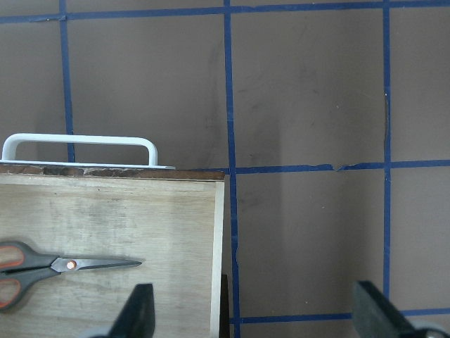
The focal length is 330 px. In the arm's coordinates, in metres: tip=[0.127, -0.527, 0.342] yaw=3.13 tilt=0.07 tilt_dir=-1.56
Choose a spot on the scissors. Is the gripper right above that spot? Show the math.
Scissors: pixel (24, 267)
Where the gripper would land: (235, 202)
Offset right in the picture: about -0.242 m
Offset up in the picture: about -0.051 m
Picture right, in the arm's axes = (cos(yaw), sin(yaw)) = (cos(3.13), sin(3.13)) = (-1.000, 0.012)
Picture up, in the arm's axes = (-sin(yaw), cos(yaw)) = (-0.012, -1.000)
Move = offset right * picture right + offset up * picture up = -0.242 * (-1.000, 0.012) + (-0.051) * (-0.012, -1.000) = (0.243, 0.048) m
Goal = tip + move = (0.127, -0.527) + (0.243, 0.048) = (0.370, -0.479) m
Distance to move = sqrt(0.243^2 + 0.048^2) = 0.248 m
Lined up (within 0.02 m)? 0.248 >= 0.02, so no
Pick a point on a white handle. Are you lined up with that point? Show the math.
White handle: pixel (15, 140)
Where the gripper would land: (235, 202)
Offset right in the picture: about -0.241 m
Offset up in the picture: about 0.091 m
Picture right, in the arm's axes = (cos(yaw), sin(yaw)) = (cos(3.13), sin(3.13)) = (-1.000, 0.012)
Picture up, in the arm's axes = (-sin(yaw), cos(yaw)) = (-0.012, -1.000)
Move = offset right * picture right + offset up * picture up = -0.241 * (-1.000, 0.012) + 0.091 * (-0.012, -1.000) = (0.240, -0.094) m
Goal = tip + move = (0.127, -0.527) + (0.240, -0.094) = (0.367, -0.621) m
Distance to move = sqrt(0.240^2 + (-0.094)^2) = 0.258 m
Lined up (within 0.02 m)? 0.258 >= 0.02, so no
